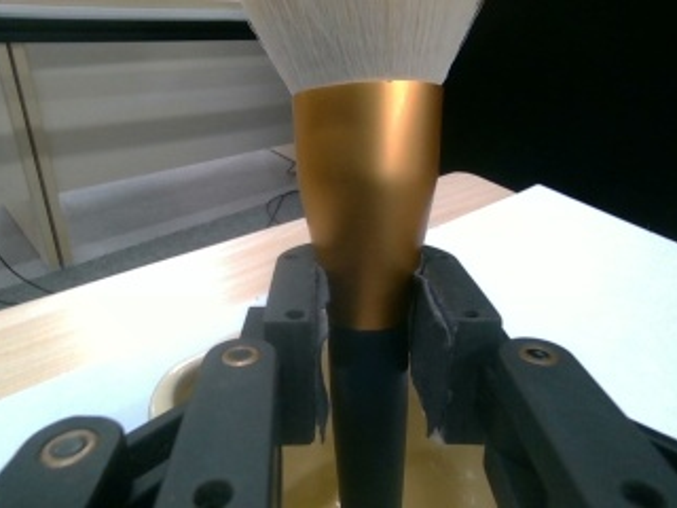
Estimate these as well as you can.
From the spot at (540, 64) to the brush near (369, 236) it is forty-five inches.
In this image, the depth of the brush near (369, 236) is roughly three inches.
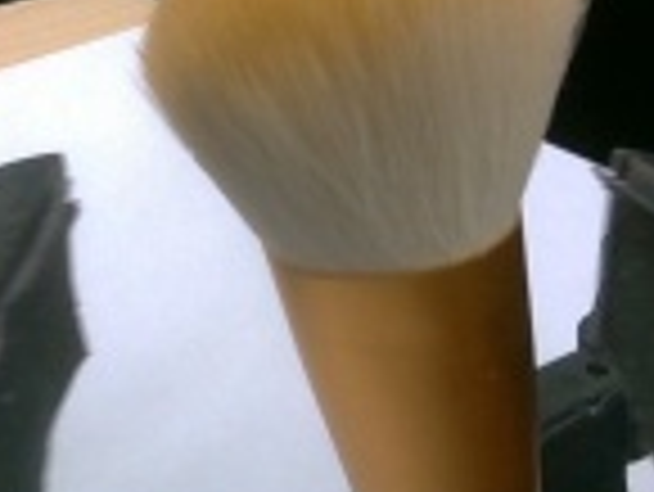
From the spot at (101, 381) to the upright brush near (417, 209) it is ten inches.
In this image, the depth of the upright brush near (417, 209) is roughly three inches.
